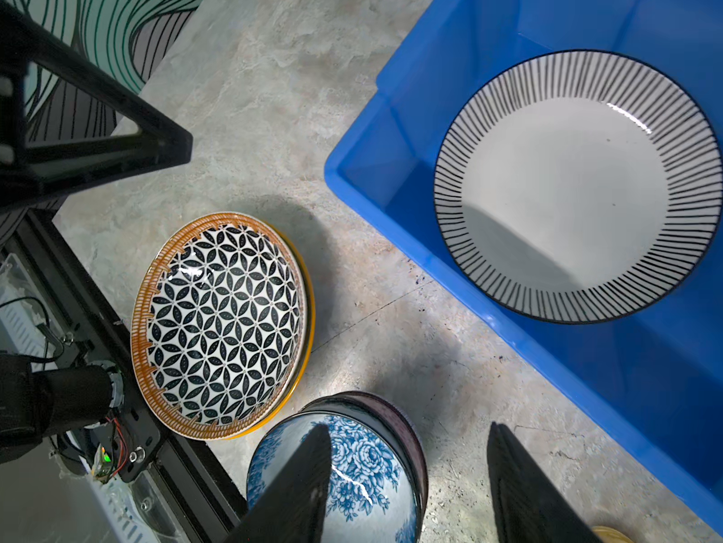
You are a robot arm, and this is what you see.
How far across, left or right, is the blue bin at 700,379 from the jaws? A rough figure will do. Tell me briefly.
Maybe 0.22 meters to the right.
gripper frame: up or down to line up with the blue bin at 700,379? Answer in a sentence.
To aim directly at the blue bin at 700,379, the end effector must shift, in its own frame, down.
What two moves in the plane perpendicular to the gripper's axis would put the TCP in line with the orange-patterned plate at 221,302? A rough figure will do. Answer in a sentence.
It's 0.20 meters to the left and 0.10 meters down in the gripper's frame.
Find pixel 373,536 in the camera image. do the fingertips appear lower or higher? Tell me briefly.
In the camera image, the fingertips appear higher than pixel 373,536.
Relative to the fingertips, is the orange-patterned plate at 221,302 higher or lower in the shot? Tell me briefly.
The orange-patterned plate at 221,302 is higher in the shot.
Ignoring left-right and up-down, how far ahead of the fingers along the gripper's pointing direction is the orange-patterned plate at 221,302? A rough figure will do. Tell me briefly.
Close to 0.22 meters.
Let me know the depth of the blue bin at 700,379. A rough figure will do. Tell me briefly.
0.23 meters or so.
